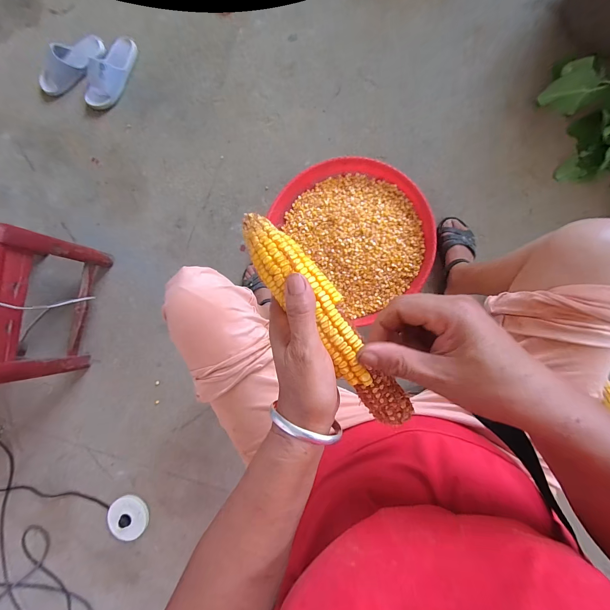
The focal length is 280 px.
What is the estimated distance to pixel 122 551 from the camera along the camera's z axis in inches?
33.81

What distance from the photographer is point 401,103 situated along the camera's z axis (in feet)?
2.761

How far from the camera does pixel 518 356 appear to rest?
186 millimetres

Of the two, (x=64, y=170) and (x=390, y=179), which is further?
(x=64, y=170)

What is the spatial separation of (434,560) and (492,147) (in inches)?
38.15

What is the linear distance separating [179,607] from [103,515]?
935 millimetres

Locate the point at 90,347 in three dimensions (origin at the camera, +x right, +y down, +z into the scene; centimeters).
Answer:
(-68.3, 13.5, 90.1)

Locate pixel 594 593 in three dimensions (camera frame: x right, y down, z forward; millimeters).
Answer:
(164, 164, 161)

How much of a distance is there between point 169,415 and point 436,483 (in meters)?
0.816

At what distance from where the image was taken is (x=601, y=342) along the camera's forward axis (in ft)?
1.049

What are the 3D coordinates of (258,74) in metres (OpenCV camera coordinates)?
(-0.147, -0.731, 0.900)

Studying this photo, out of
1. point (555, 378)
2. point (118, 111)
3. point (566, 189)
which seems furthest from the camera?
point (118, 111)

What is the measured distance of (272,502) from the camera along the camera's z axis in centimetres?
21.3

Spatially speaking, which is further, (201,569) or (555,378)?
(201,569)

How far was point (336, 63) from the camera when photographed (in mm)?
867

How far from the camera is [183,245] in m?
0.912

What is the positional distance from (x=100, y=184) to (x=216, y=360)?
96.2 centimetres

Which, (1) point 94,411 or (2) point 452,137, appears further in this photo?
(1) point 94,411

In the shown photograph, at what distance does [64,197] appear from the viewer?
3.213 ft

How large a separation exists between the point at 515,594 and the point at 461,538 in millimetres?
42

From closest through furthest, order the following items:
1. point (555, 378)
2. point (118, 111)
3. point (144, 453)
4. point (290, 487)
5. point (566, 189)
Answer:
1. point (555, 378)
2. point (290, 487)
3. point (566, 189)
4. point (144, 453)
5. point (118, 111)

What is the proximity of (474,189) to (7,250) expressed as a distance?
1212 millimetres

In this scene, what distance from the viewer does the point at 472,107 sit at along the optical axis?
79.6cm
